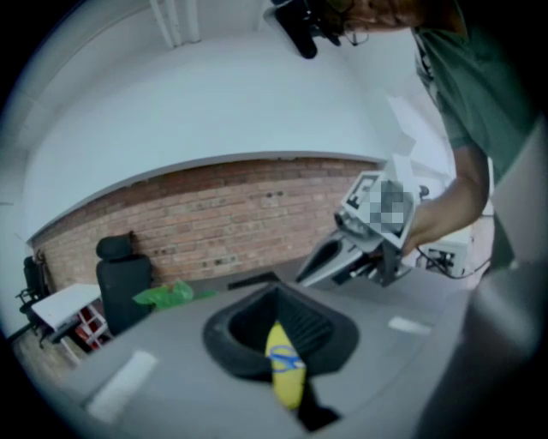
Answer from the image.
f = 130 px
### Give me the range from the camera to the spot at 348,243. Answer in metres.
I'd say 0.161 m.

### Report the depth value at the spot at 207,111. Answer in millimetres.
The camera is 550 mm from the spot at 207,111.

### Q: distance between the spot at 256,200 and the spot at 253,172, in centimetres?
~17.3 cm

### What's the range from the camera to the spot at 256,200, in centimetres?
Around 77.2 cm.

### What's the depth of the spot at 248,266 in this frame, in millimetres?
Somewhere near 773 mm.

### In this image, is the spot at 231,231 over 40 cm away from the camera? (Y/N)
Y.

